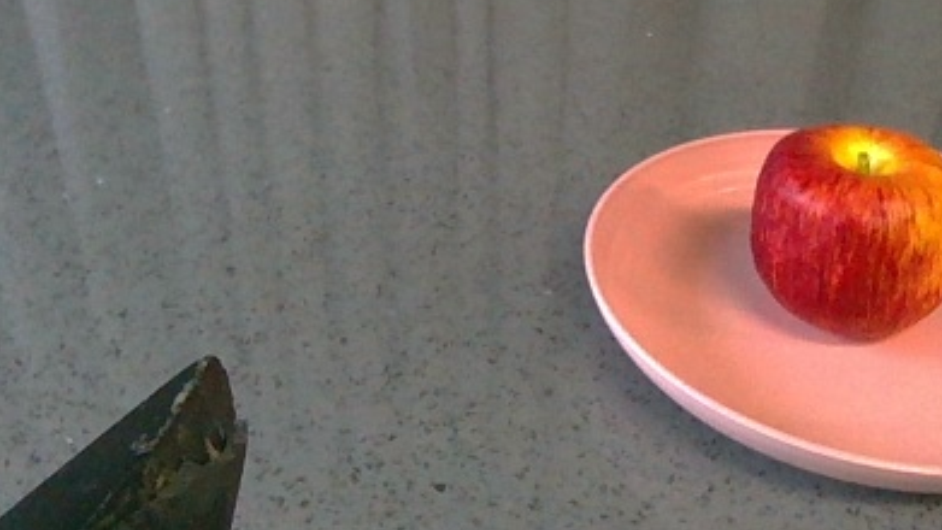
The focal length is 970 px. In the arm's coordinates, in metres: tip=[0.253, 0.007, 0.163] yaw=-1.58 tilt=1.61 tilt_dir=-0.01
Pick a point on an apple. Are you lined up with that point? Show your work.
Apple: pixel (858, 203)
Spot straight below the gripper: below the picture
Offset right in the picture ~ 0.096 m
Offset up in the picture ~ 0.184 m
Picture right, in the arm's axes = (cos(yaw), sin(yaw)) = (cos(-1.58), sin(-1.58)) = (-0.009, -1.000)
Picture up, in the arm's axes = (-sin(yaw), cos(yaw)) = (1.000, -0.009)
Move = offset right * picture right + offset up * picture up = 0.096 * (-0.009, -1.000) + 0.184 * (1.000, -0.009) = (0.183, -0.098) m
Target = tip + move = (0.253, 0.007) + (0.183, -0.098) = (0.436, -0.091) m
Length of the move = sqrt(0.183**2 + (-0.098)**2) = 0.208 m
Lined up (within 0.02 m)? 0.208 >= 0.02, so no
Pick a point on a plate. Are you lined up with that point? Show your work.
Plate: pixel (928, 408)
Spot straight below the gripper: below the picture
Offset right in the picture ~ 0.124 m
Offset up in the picture ~ 0.159 m
Picture right, in the arm's axes = (cos(yaw), sin(yaw)) = (cos(-1.58), sin(-1.58)) = (-0.009, -1.000)
Picture up, in the arm's axes = (-sin(yaw), cos(yaw)) = (1.000, -0.009)
Move = offset right * picture right + offset up * picture up = 0.124 * (-0.009, -1.000) + 0.159 * (1.000, -0.009) = (0.158, -0.125) m
Target = tip + move = (0.253, 0.007) + (0.158, -0.125) = (0.411, -0.118) m
Length of the move = sqrt(0.158**2 + (-0.125)**2) = 0.201 m
Lined up (within 0.02 m)? 0.201 >= 0.02, so no
